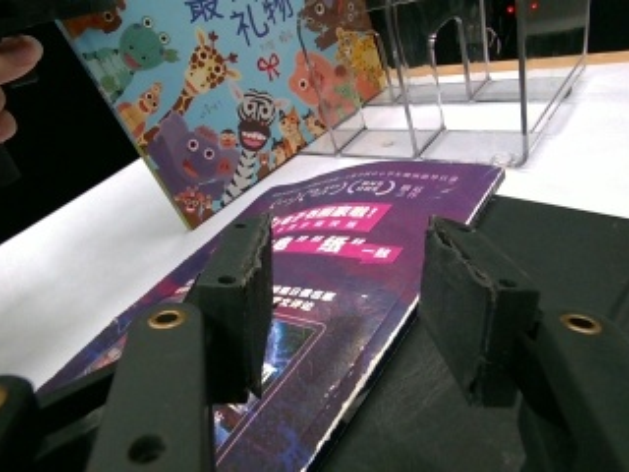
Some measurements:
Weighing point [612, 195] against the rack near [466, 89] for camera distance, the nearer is point [612, 195].
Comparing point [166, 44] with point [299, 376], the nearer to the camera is point [299, 376].
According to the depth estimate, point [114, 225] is 420 mm from the camera.
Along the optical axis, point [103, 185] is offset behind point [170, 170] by 189 mm.
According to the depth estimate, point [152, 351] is 64 mm from the camera.
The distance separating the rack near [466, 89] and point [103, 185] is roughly 429 mm.
